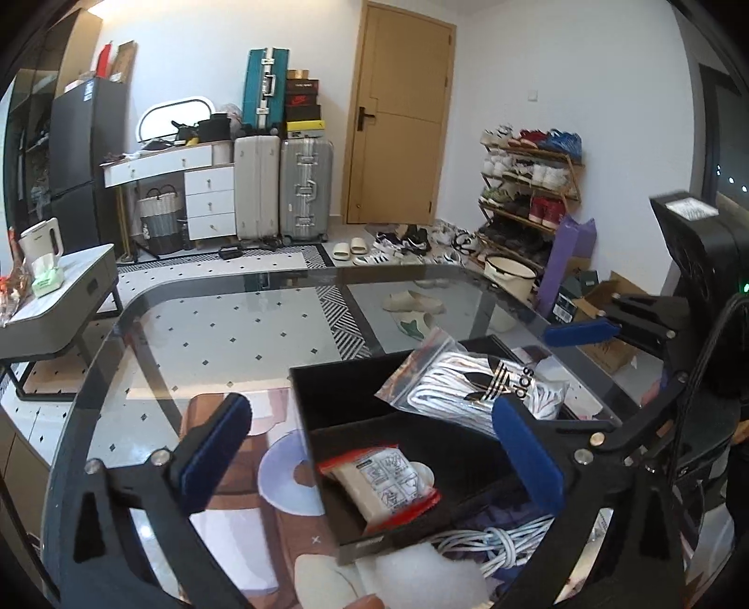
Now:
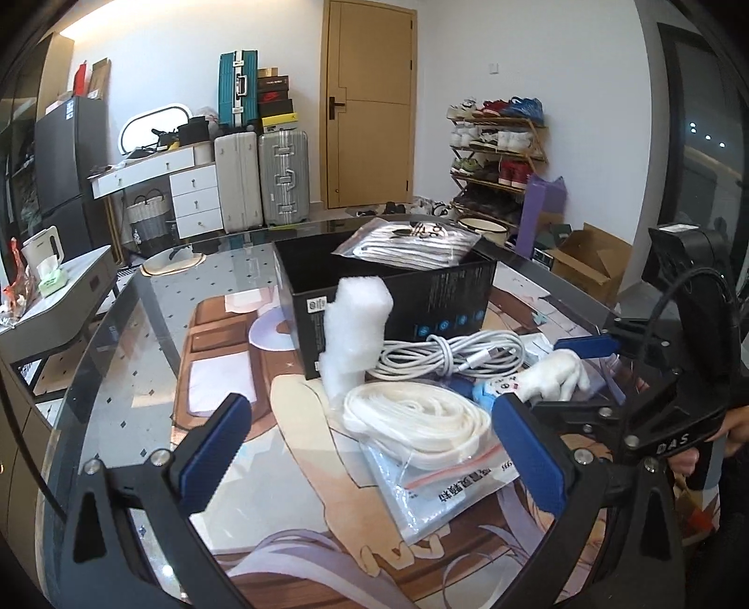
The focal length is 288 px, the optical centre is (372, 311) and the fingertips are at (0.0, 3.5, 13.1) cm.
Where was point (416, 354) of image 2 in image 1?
[473, 549]
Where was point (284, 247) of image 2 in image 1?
[305, 377]
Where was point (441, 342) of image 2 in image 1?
[502, 538]
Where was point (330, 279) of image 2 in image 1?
[361, 412]
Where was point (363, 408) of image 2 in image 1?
out of view
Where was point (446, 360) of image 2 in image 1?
[508, 560]
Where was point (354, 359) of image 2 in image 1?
out of view
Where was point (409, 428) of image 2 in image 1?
out of view
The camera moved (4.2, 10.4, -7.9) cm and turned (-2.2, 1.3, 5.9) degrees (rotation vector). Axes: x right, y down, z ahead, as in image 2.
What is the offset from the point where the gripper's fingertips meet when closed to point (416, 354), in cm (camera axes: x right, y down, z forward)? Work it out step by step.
Match in image 1: (473, 549)
Lens distortion: too large to triangulate
Depth ≈ 21.3 cm
Right of the camera = (x − centre x) × depth / focal length = (416 − 372) × 21.3 / 288 = 3.3 cm
Down from the camera = (y − centre y) × depth / focal length = (354 − 311) × 21.3 / 288 = 3.2 cm
From the fingertips = (right, down, depth) − fingertips = (3.3, 3.2, 21.3) − (0.0, 3.5, 13.1) = (3.3, -0.3, 8.2) cm
Between the fingers? no
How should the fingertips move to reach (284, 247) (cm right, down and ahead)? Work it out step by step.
Match in image 1: (305, 377)
Lens distortion: small
Without the rotation = (305, 377) rotated by (2.2, -1.3, -5.9) degrees = (305, 373)
Shift in y = 373 − 247 = 126 px
Pixels from centre = 373 − 311 = 62 px
Depth = (focal length × move down − pixels from centre × move ahead) / shift = (288 × 10.4 − 62 × (-7.9)) / 126 = (2995.2 − (-489.8)) / 126 = 3485 / 126 = 27.7 cm
Right of the camera ≈ -8.9 cm
Down from the camera ≈ -6.5 cm
From the fingertips = (right, down, depth) − fingertips = (-8.9, -6.5, 27.7) − (0.0, 3.5, 13.1) = (-8.9, -10.0, 14.6) cm
Between the fingers? no
